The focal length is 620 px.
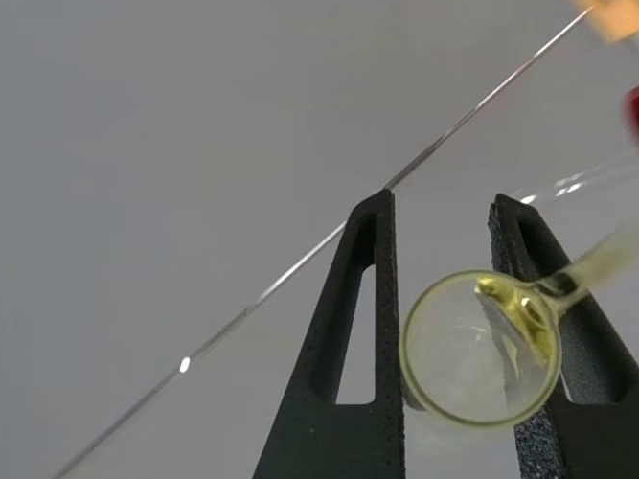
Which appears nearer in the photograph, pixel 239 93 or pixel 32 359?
pixel 239 93

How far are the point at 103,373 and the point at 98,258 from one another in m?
0.08

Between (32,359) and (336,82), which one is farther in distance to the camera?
(32,359)

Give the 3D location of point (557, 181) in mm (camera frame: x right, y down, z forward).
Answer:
(168, -41, 418)

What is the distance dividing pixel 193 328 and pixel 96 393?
84 millimetres

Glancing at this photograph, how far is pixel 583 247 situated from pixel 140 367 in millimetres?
326

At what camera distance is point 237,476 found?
1.520ft

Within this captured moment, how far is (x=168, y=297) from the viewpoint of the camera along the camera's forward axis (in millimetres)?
440

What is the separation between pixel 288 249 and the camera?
1.418ft

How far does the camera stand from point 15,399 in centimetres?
45.6

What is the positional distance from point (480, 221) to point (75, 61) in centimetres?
28.7

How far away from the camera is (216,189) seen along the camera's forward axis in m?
0.43

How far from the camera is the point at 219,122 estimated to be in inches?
16.47

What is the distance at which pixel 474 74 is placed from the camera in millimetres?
407

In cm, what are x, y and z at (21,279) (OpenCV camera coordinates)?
(-19.7, 2.7, 44.1)

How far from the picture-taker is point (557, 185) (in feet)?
1.37
